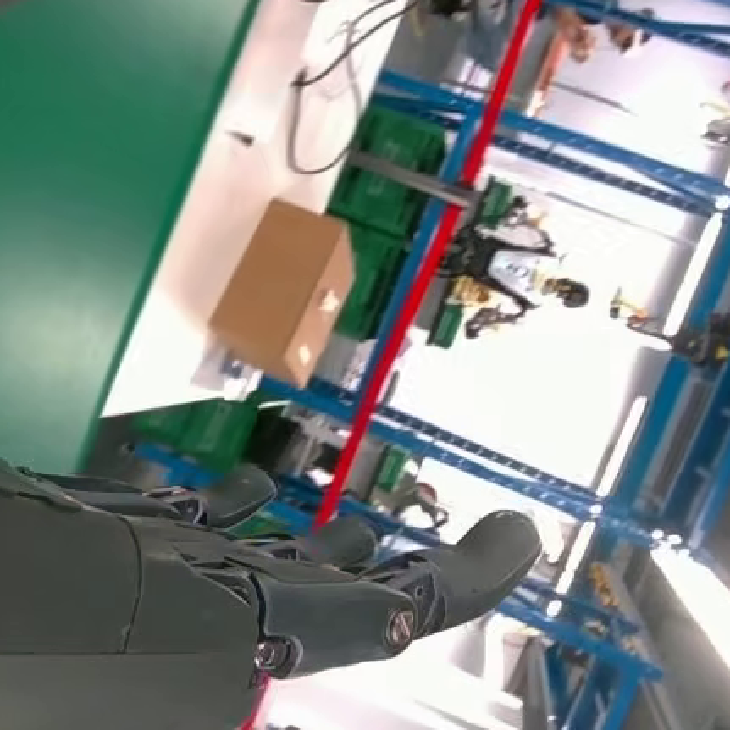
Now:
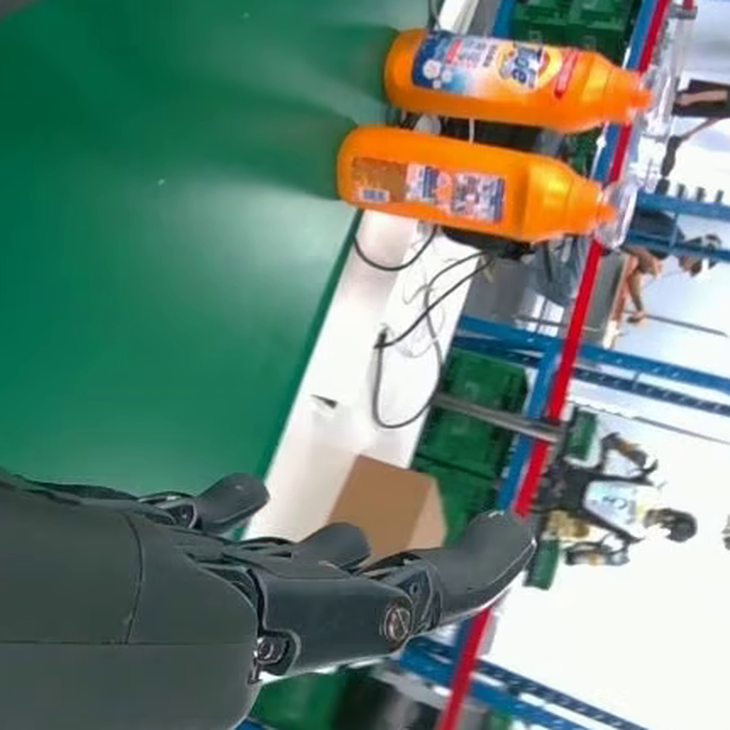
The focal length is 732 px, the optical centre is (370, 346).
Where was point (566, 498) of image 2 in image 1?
[473, 265]
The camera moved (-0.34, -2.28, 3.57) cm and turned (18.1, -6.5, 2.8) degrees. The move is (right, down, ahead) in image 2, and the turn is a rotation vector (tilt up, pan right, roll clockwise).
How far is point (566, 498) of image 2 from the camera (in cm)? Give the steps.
Match in image 1: (473, 265)
Lens distortion: small
Corrected for the turn = (473, 265) rotated by (-18.1, 6.5, -2.8) degrees = (564, 492)
Parallax in y = 492 - 498 = -6 px, too small to triangulate
Depth ≈ 317.2 cm
